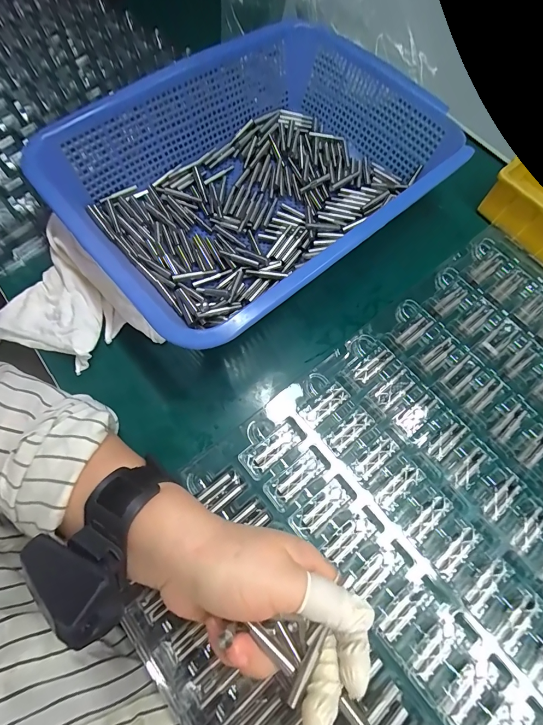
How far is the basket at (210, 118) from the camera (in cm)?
35.8
